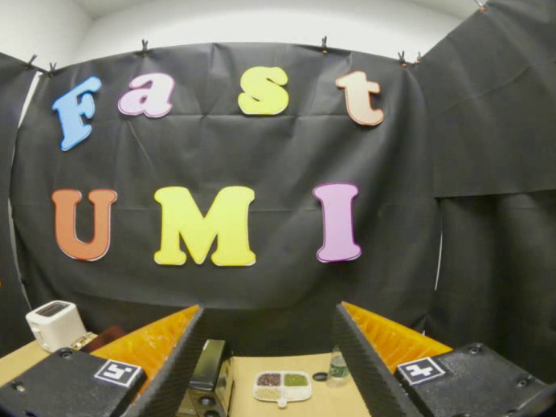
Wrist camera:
- range to the surface at (215, 308): 0.81 metres
- lens-to-surface at (120, 296) distance: 0.77 metres
- measured distance the surface at (120, 296) to the surface at (244, 60): 1.19 metres
- the surface at (365, 192)–the surface at (215, 308) distance: 0.71 metres
